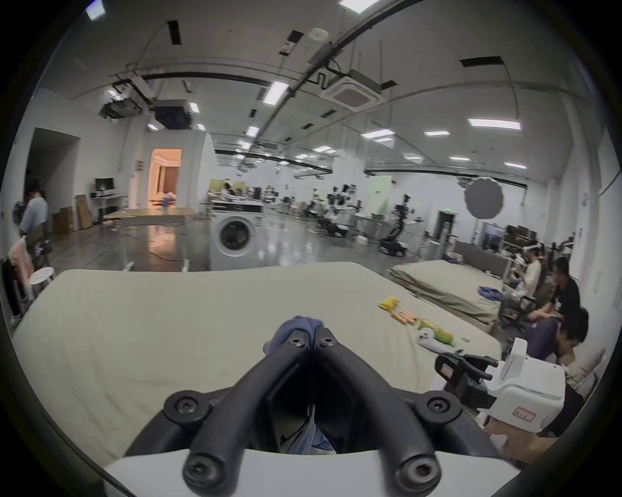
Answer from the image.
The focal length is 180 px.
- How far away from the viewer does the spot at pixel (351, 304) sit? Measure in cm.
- 76.2 cm
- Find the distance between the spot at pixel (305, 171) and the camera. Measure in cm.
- 814.9 cm
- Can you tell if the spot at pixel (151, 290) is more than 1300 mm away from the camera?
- no
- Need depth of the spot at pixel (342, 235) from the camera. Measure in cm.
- 515.6 cm
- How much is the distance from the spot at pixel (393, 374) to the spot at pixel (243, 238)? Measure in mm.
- 2022 mm
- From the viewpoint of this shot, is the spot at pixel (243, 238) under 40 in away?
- no
